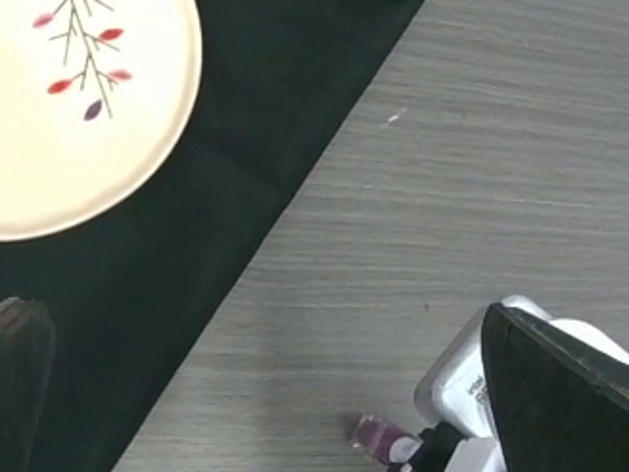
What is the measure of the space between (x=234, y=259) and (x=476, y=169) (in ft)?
0.53

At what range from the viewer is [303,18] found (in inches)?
16.79

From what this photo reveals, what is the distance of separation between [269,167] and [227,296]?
2.84 inches

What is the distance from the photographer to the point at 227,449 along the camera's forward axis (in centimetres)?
37.9

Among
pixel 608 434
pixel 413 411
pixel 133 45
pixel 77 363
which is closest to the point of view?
pixel 608 434

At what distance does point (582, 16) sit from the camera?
0.50 meters

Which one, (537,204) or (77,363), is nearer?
(77,363)

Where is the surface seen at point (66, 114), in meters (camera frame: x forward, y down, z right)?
(0.371, -0.061, -0.125)

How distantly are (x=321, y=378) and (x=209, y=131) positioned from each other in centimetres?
14.4

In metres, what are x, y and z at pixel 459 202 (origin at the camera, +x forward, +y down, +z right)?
(0.446, -0.020, 0.085)

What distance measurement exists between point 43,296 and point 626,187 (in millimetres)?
359

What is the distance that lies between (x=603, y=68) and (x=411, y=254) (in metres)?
0.19

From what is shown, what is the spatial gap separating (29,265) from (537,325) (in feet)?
0.94

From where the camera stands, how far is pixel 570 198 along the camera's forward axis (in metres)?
0.47

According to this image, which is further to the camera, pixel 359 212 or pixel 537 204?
pixel 537 204

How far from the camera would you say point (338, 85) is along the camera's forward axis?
0.43m

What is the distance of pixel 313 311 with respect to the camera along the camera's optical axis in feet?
1.33

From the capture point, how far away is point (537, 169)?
468mm

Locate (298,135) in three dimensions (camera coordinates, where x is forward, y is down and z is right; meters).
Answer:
(0.413, -0.055, -0.009)

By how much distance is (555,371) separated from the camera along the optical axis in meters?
0.11

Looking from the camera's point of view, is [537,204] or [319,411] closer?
[319,411]

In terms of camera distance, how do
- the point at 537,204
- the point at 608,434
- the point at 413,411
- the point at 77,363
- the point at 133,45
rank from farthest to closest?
the point at 537,204 > the point at 413,411 > the point at 133,45 > the point at 77,363 > the point at 608,434

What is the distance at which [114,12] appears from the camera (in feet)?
1.27
